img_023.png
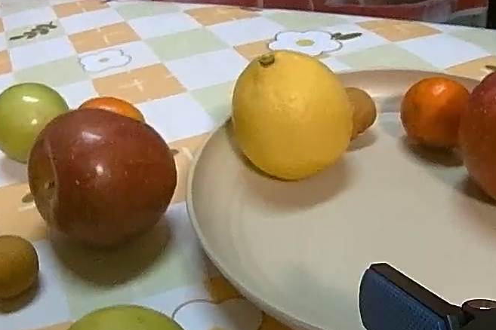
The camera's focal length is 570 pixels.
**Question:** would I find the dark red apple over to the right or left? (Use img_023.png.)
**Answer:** left

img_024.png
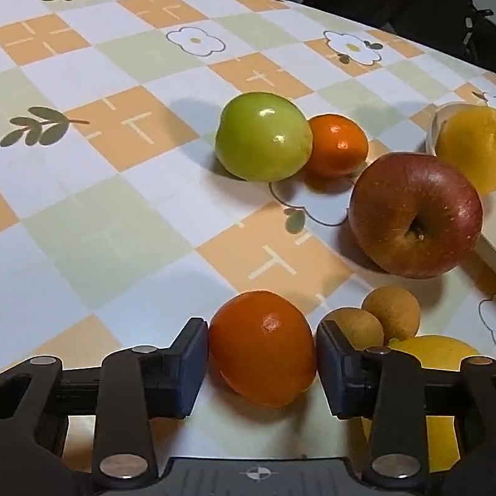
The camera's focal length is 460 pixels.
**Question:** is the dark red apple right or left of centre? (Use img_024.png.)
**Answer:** right

